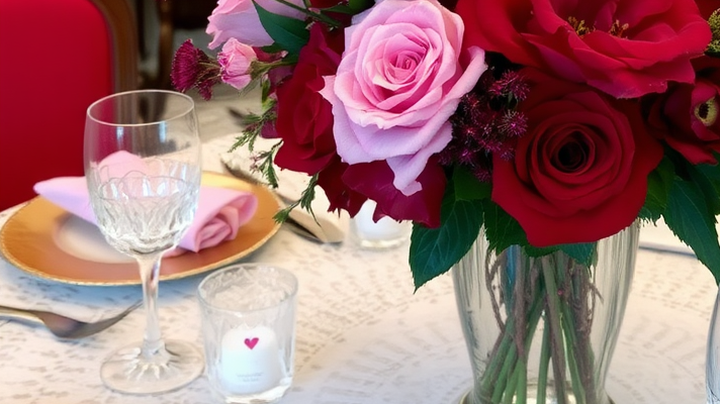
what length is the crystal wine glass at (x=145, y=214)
~189 mm
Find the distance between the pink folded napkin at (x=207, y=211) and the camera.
~1306 mm
